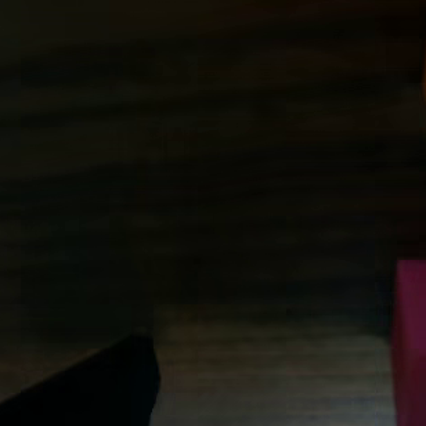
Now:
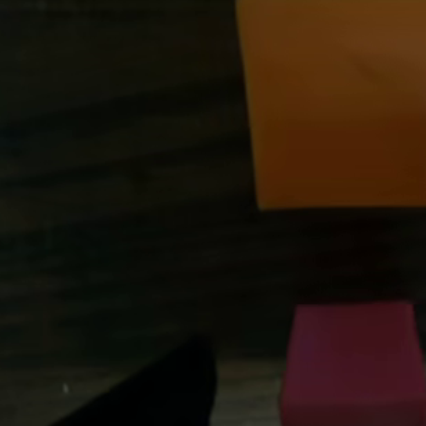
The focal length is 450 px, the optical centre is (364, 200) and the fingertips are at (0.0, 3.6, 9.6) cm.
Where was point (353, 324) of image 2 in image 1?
out of view
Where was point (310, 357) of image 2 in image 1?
[424, 311]
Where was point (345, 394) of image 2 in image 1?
out of view
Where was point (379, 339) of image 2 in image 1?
out of view
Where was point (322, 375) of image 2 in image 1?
out of view
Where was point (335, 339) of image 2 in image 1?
out of view
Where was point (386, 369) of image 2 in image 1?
out of view
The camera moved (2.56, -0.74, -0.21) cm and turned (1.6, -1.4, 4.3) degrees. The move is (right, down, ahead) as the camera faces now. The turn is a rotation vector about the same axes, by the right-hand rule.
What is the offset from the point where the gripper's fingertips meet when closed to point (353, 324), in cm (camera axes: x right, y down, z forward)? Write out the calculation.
In image 1: out of view, so can't triangulate
Depth ~ 9.3 cm
Right of the camera = (x - centre x) * depth / focal length = (353 - 364) * 9.3 / 450 = -0.2 cm
Down from the camera = (y - centre y) * depth / focal length = (324 - 200) * 9.3 / 450 = 2.6 cm
Offset = (right, down, depth) - fingertips = (-0.2, 2.6, 9.3) - (0.0, 3.6, 9.6) = (-0.2, -1.0, -0.3) cm
Between the fingers? maybe
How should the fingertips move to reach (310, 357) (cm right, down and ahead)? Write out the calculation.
In image 1: (424, 311)
Lens distortion: small
Corrected for the turn = (424, 311) rotated by (-1.6, 1.4, -4.3) degrees = (444, 320)
Shift in x = 444 - 310 = 134 px
Pixels from centre = 444 - 364 = 80 px
Depth = (focal length * move right - pixels from centre * move ahead) / shift = (450 * 2.56 - 80 * (-0.21)) / 134 = (1152 - (-16.8)) / 134 = 1168.8 / 134 = 8.7 cm
Right of the camera = (x - centre x) * depth / focal length = (310 - 364) * 8.7 / 450 = -1.0 cm
Down from the camera = (y - centre y) * depth / focal length = (357 - 200) * 8.7 / 450 = 3.0 cm
Offset = (right, down, depth) - fingertips = (-1.0, 3.0, 8.7) - (0.0, 3.6, 9.6) = (-1.0, -0.6, -0.9) cm
Between the fingers? yes
